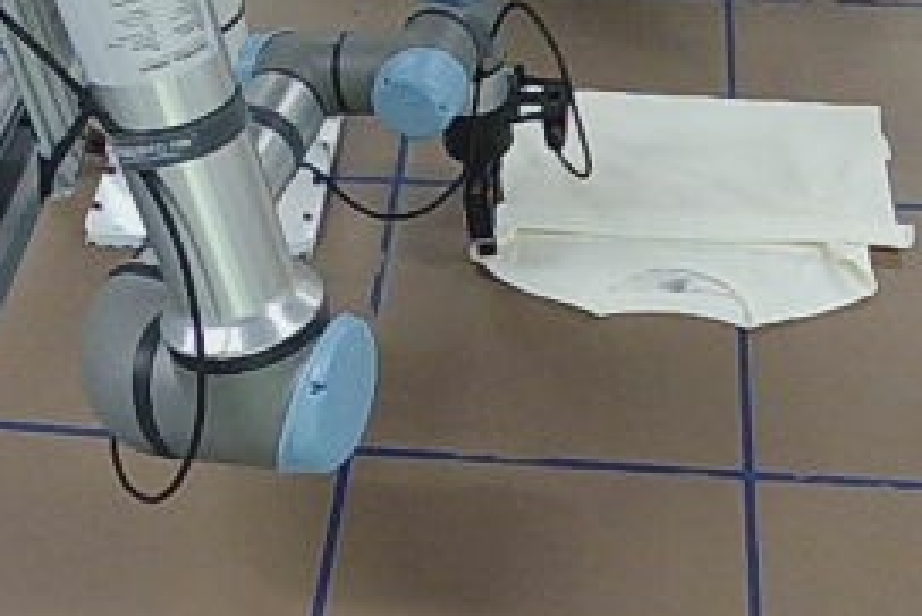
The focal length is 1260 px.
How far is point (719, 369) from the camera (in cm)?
131.9
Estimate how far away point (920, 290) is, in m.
1.388
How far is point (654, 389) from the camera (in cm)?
130.1
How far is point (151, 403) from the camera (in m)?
0.891
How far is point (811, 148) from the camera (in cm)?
151.4
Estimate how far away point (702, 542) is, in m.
1.192
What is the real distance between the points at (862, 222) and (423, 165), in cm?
51.8
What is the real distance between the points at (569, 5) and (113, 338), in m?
1.016
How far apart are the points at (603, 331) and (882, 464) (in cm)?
32.2
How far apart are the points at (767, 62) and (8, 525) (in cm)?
108.8
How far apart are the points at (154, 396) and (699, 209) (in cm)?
77.4
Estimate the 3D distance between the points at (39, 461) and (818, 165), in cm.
94.5
